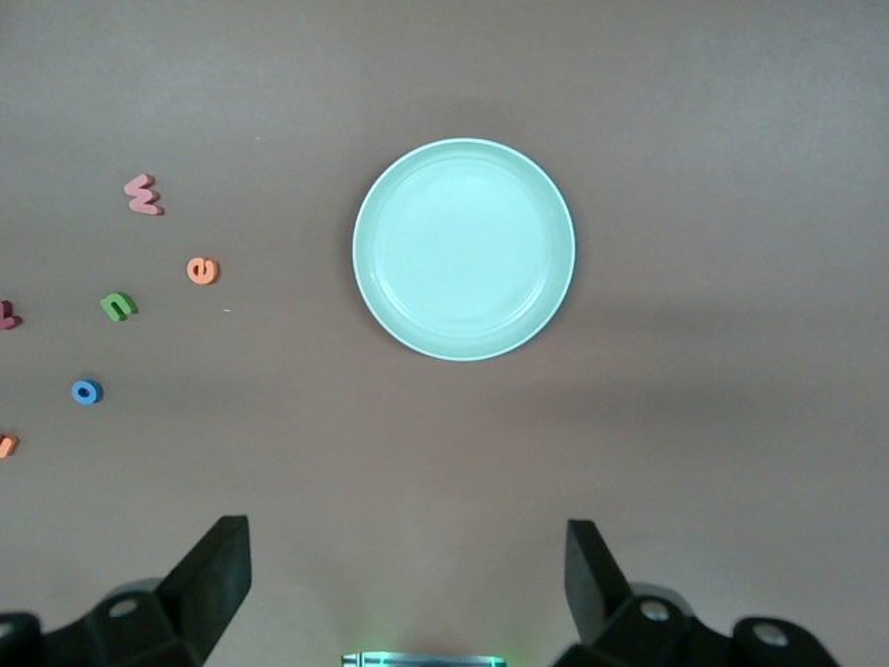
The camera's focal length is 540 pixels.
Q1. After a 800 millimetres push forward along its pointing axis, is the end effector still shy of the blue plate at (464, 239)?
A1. nope

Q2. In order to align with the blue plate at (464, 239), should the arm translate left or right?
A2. right

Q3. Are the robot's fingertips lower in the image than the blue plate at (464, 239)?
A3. yep

